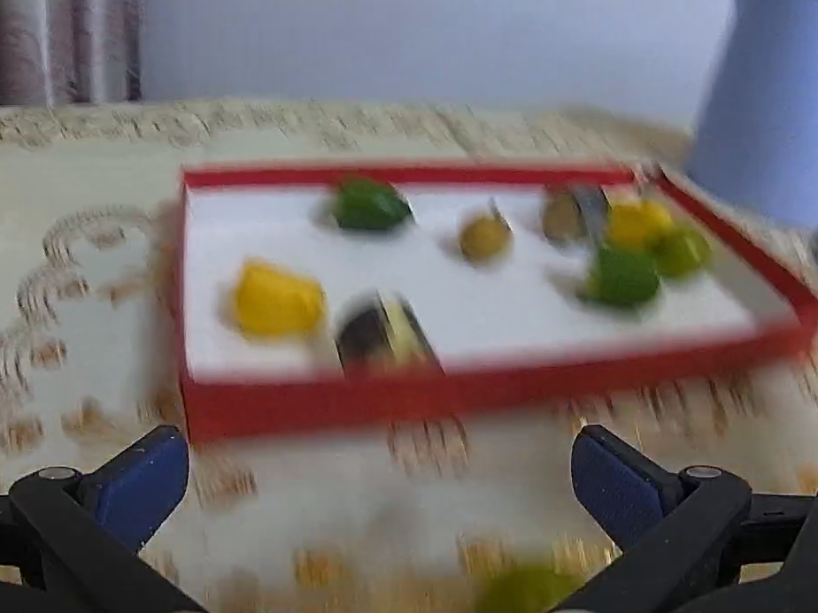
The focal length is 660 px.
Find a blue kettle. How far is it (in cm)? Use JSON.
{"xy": [783, 132], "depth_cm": 46.8}
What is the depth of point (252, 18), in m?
1.18
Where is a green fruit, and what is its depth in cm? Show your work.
Location: (625, 275)
Opposite edges: (618, 306), (629, 251)
Apparent size = √((629 − 618)² + (306 − 251)²) = 56 px
Actual size ≈ 2.9 cm
Depth = focal length × actual size / apparent size = 660 × 2.9 / 56 = 34.2 cm
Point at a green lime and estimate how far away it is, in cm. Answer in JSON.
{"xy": [521, 594], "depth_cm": 15.8}
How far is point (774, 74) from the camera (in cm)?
45.7
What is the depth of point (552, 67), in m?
1.12
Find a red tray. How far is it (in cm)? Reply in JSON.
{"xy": [227, 403], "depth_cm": 21.7}
